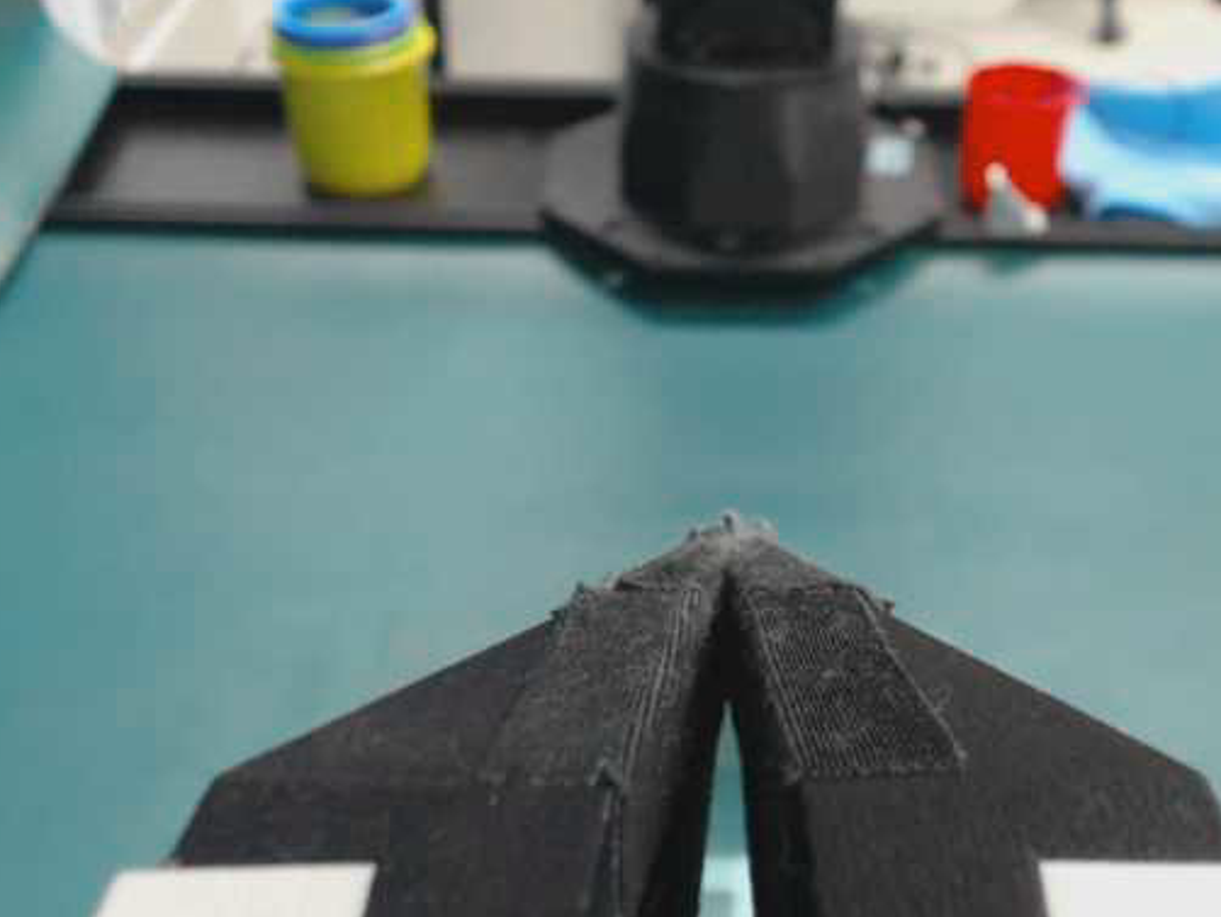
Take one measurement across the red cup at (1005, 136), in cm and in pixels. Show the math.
Actual span ~ 5.7 cm
Opposite edges: (963, 130), (1059, 144)
Span in the image = sqrt((1059 - 963)**2 + (144 - 130)**2) = 97 px
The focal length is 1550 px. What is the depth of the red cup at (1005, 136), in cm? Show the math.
Depth = focal length * actual span / span in the image = 1550 * 5.7 / 97 = 91.1 cm
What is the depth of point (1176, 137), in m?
0.986
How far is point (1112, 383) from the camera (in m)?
0.786
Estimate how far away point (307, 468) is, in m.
0.696
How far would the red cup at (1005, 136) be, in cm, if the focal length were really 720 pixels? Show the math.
Depth = focal length * actual span / span in the image = 720 * 5.7 / 97 = 42.3 cm
